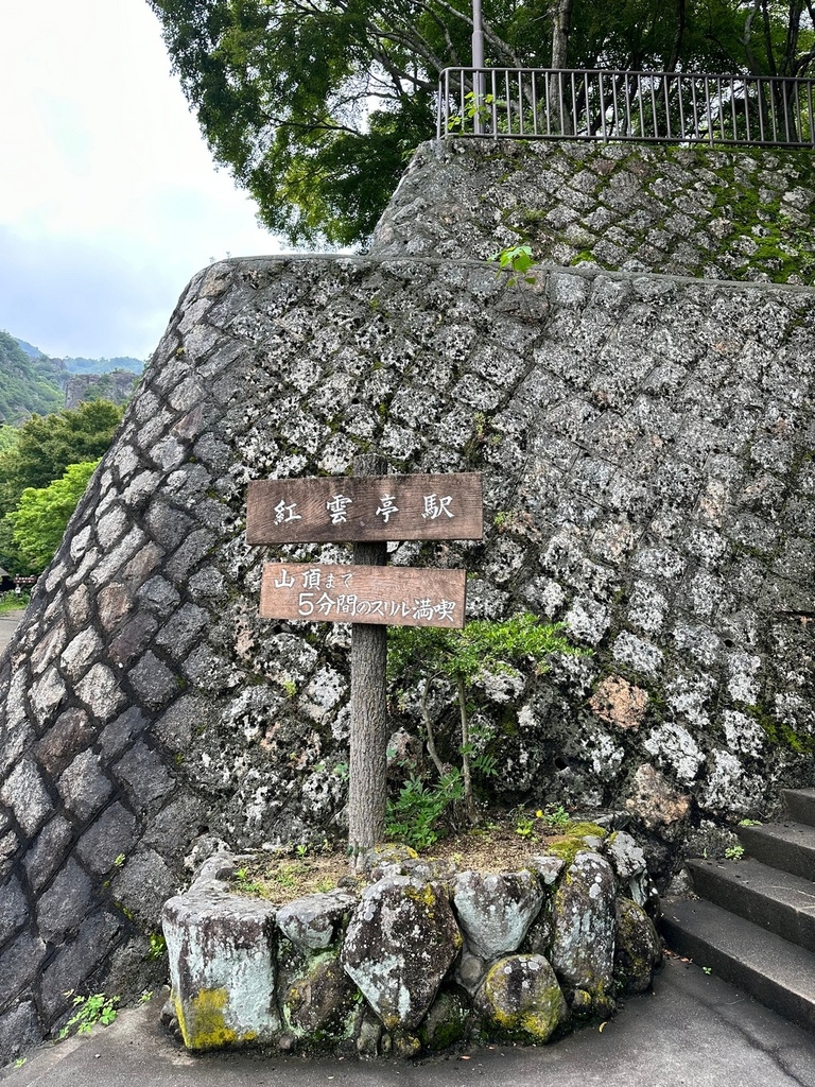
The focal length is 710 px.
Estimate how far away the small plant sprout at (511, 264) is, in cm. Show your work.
Opposite edges: (491, 261), (536, 261)
Real size ≈ 25.1 cm
Size in pixels = 536 - 491 = 45 px
Depth = focal length · real size / size in pixels = 710 · 25.1 / 45 = 396.0 cm
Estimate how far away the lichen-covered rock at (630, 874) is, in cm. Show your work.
Opposite edges: (620, 831), (654, 919)
Real size ≈ 37.5 cm
Size in pixels = √((654 - 620)² + (919 - 831)²) = 94 px
Depth = focal length · real size / size in pixels = 710 · 37.5 / 94 = 283.2 cm
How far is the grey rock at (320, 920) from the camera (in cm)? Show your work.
Opposite edges: (275, 919), (347, 919)
Real size ≈ 24.0 cm
Size in pixels = 347 - 275 = 72 px
Depth = focal length · real size / size in pixels = 710 · 24.0 / 72 = 236.7 cm
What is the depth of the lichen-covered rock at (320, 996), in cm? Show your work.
Opposite edges: (320, 954), (320, 1041)
Real size ≈ 28.5 cm
Size in pixels = 1041 - 954 = 87 px
Depth = focal length · real size / size in pixels = 710 · 28.5 / 87 = 232.6 cm
